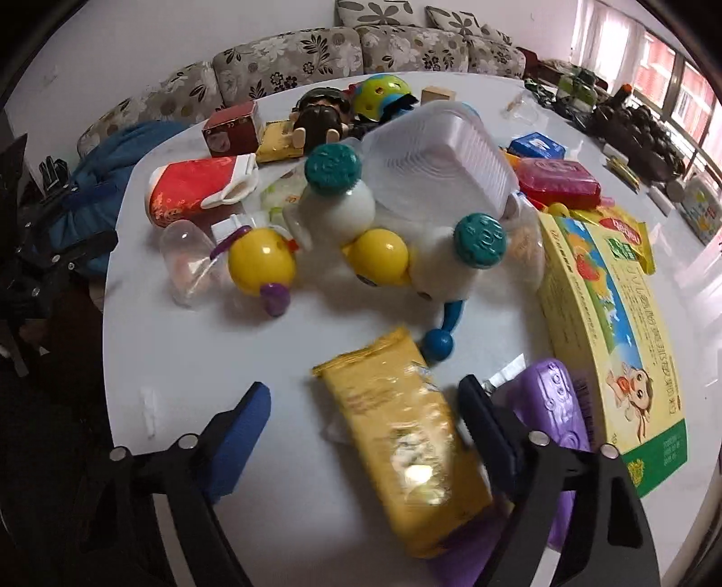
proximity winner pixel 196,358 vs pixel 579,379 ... pixel 579,379
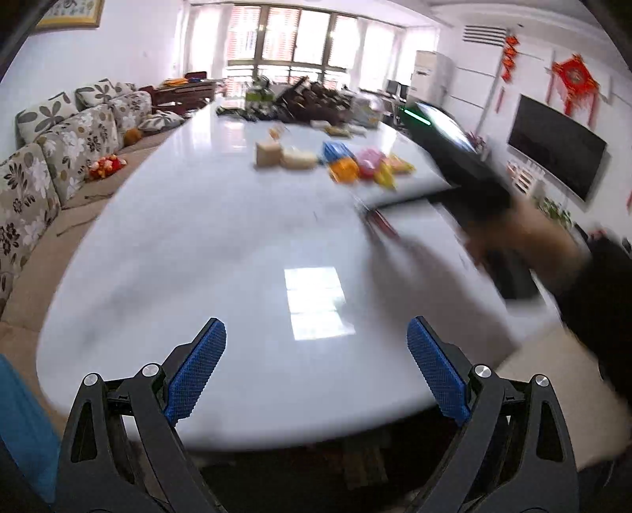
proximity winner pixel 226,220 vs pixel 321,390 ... pixel 321,390
